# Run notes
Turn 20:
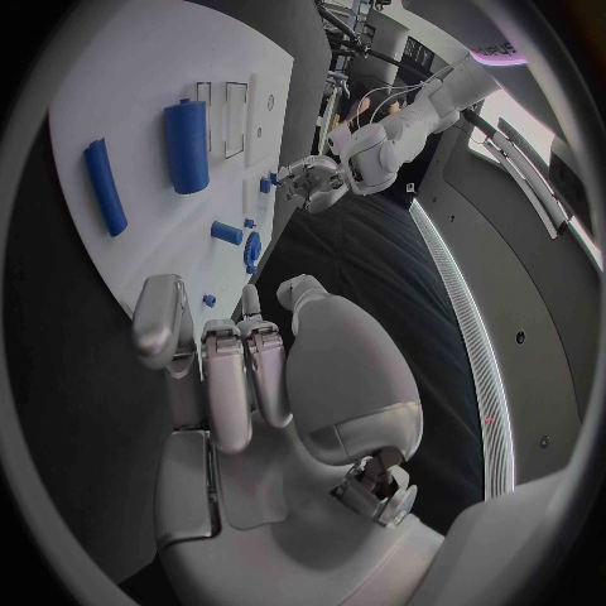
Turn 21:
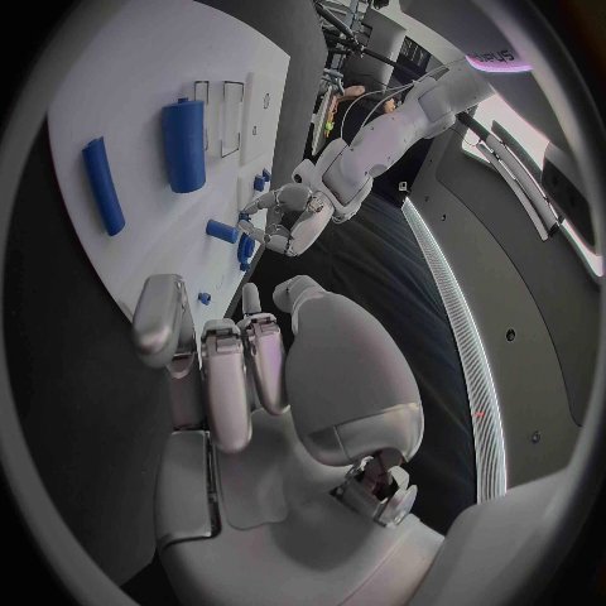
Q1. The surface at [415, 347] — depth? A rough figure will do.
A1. 99 cm.

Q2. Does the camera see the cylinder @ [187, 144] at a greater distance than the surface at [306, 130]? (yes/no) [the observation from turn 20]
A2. No.

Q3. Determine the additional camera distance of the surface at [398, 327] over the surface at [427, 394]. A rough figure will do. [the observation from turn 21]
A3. 23 cm.

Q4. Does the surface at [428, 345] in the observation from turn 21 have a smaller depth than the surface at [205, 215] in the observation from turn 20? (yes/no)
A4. No.

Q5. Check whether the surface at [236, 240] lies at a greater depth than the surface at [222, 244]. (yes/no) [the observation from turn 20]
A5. No.

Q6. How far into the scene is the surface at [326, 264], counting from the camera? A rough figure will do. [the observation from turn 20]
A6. 113 cm.

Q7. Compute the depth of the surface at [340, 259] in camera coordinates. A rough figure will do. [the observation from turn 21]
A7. 124 cm.

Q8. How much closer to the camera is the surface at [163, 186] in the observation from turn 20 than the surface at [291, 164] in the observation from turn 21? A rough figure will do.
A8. 46 cm.

